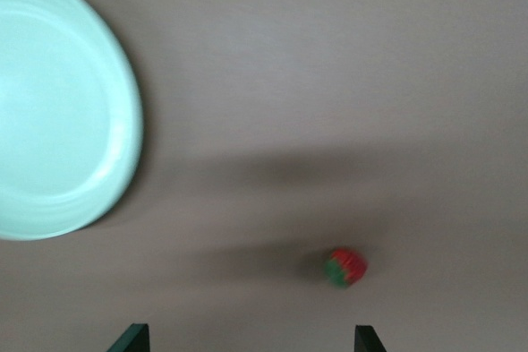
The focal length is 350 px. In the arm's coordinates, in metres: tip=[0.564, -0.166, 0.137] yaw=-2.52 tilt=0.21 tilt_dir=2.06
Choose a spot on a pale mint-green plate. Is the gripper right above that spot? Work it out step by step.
Pale mint-green plate: at (63, 121)
Going straight down, the gripper lands at: (266, 226)
Error right in the picture ≈ -0.159 m
Error up in the picture ≈ 0.091 m
Picture right, in the arm's axes = (cos(yaw), sin(yaw)) = (cos(-2.52), sin(-2.52)) = (-0.813, -0.582)
Picture up, in the arm's axes = (-sin(yaw), cos(yaw)) = (0.582, -0.813)
Move = error right × picture right + error up × picture up = -0.159 × (-0.813, -0.582) + 0.091 × (0.582, -0.813) = (0.182, 0.019) m
Goal = tip + move = (0.564, -0.166) + (0.182, 0.019) = (0.746, -0.147) m
Distance to move = √(0.182² + 0.019²) = 0.183 m
Lined up (within 0.02 m)? 0.183 ≥ 0.02, so no
